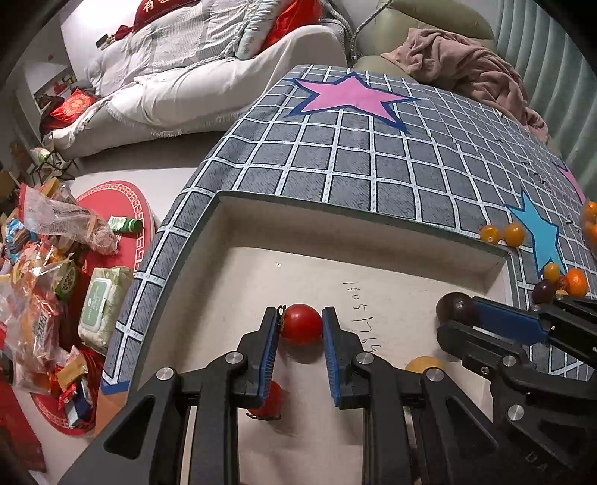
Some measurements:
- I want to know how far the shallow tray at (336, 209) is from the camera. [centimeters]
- ~13.4 centimeters
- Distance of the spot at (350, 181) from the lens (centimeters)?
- ~18.9 centimeters
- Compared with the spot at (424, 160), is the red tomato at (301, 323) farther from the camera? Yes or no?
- no
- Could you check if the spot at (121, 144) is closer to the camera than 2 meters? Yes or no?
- yes
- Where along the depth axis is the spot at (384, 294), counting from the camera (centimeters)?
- ~13.6 centimeters
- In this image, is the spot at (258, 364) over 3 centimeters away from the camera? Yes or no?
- yes
